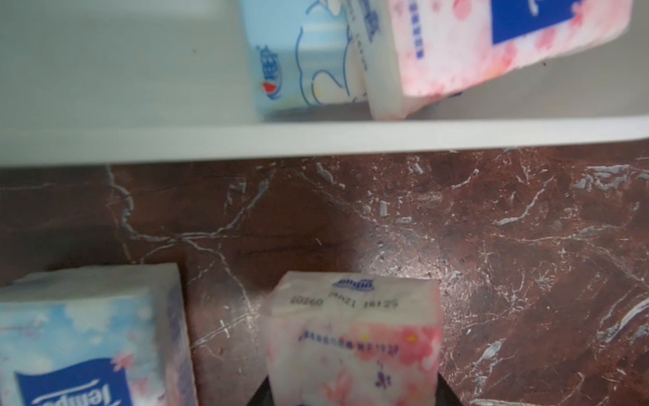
camera depth of point (482, 385): 15.5 cm.
point (630, 371) vs point (131, 317) nearer camera: Point (131, 317).
straight-line distance point (172, 177) to point (131, 317): 5.0 cm.
camera depth of point (515, 366): 15.5 cm.
point (613, 185) distance from viewpoint: 14.3 cm.
farther item, point (552, 400) vs point (172, 177): Point (552, 400).
est. distance point (515, 366) to point (482, 385): 2.3 cm.
